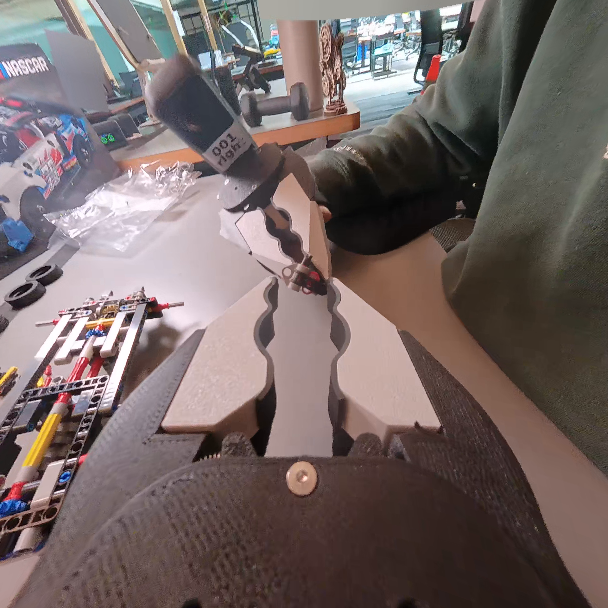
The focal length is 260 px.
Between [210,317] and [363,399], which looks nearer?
[363,399]

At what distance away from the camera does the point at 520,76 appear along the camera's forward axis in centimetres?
20.7

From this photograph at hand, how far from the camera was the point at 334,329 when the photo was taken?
0.357ft

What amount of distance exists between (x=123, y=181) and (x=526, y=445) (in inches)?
28.15

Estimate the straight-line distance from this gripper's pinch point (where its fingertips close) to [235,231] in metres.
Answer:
0.10

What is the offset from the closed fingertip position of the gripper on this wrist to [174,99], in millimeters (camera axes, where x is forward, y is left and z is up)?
(19, 87, 123)

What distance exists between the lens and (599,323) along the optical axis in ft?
0.47

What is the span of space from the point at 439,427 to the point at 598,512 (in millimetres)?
161

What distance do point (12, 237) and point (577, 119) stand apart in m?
0.71

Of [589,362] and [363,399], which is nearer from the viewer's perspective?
[363,399]

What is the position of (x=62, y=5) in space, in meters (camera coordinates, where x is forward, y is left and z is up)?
(3.293, 3.121, 3.849)

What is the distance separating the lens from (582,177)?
0.504ft

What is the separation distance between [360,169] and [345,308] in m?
0.27

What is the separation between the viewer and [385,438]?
63 mm

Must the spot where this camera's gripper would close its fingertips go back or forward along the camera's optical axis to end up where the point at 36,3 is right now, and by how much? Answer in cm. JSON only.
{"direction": "forward", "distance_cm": 337.3}

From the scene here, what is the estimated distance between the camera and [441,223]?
0.34 m

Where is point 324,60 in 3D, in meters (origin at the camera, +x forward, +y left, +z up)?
(0.515, -0.042, 0.493)

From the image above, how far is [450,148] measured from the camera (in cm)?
31.3

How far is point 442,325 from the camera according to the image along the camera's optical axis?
22.8 cm

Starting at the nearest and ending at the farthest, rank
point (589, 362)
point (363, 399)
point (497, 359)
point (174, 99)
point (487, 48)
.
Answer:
point (363, 399), point (589, 362), point (174, 99), point (497, 359), point (487, 48)

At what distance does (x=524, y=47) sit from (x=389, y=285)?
0.21 m

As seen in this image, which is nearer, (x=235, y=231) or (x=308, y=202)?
(x=308, y=202)

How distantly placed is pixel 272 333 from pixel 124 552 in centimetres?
8.1

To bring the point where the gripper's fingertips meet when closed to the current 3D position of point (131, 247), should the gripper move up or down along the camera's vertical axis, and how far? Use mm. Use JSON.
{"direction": "up", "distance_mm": 82}

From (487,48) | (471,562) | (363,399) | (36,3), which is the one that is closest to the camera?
(471,562)

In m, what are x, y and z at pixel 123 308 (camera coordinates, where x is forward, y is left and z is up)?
(0.254, 0.180, -0.004)

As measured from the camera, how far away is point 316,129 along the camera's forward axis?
0.57m
